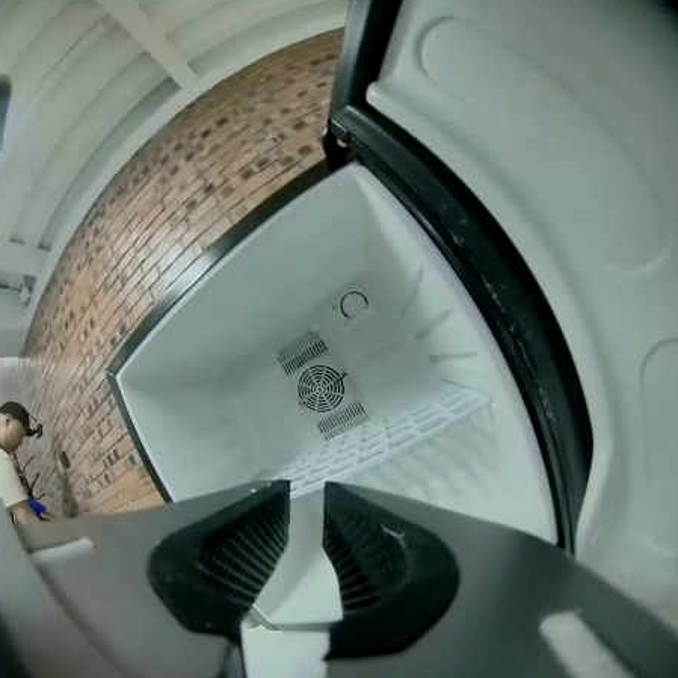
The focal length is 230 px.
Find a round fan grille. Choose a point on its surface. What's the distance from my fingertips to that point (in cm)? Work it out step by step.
Where the fingertips would meet: pixel (294, 480), depth ≈ 10.7 cm
Round fan grille: pixel (319, 385), depth ≈ 38.6 cm
Ahead = object depth − fingertip depth = 38.6 − 10.7 = 27.9 cm
Right of the fingertips ≈ 2.5 cm
Down from the fingertips ≈ -3.1 cm
Straight-line distance = √(ahead² + right² + down²) = √(27.9² + 2.5² + (-3.1)²) = 28.2 cm
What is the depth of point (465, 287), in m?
0.136
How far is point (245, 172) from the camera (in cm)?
55.3
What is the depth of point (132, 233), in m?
0.671
